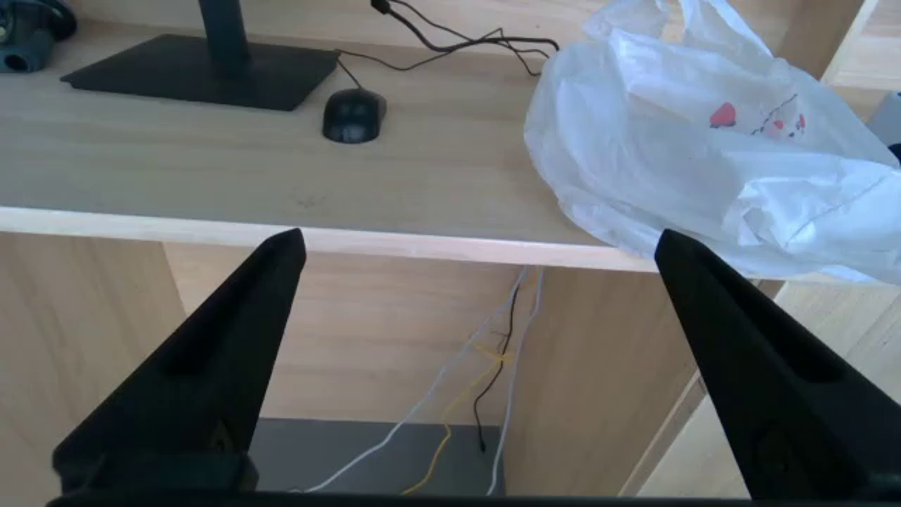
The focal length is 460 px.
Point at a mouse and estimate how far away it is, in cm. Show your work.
Location: (354, 117)
Endpoints: (324, 115), (383, 115)
Size in the image = 383 - 324 = 59 px
Real size ~ 5.0 cm
Distance from the camera = focal length * real size / size in the image = 460 * 5.0 / 59 = 39.0 cm
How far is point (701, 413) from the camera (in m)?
0.407
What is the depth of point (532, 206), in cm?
32.2
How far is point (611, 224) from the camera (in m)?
0.282
